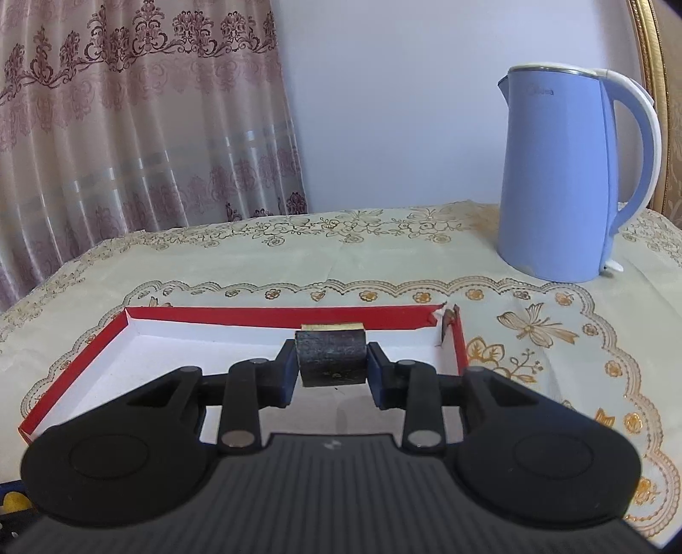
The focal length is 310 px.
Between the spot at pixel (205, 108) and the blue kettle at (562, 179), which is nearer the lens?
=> The blue kettle at (562, 179).
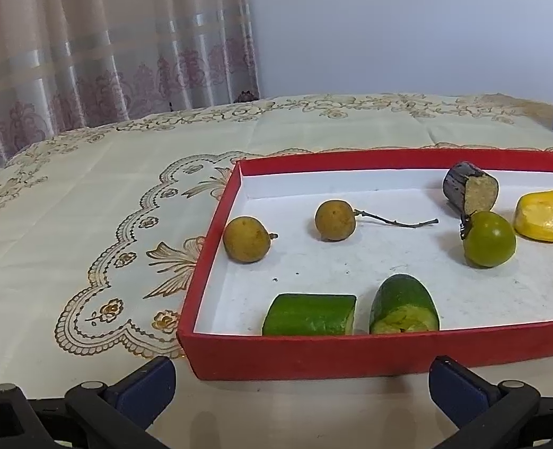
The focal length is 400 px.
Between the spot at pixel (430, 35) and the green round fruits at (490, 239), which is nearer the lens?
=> The green round fruits at (490, 239).
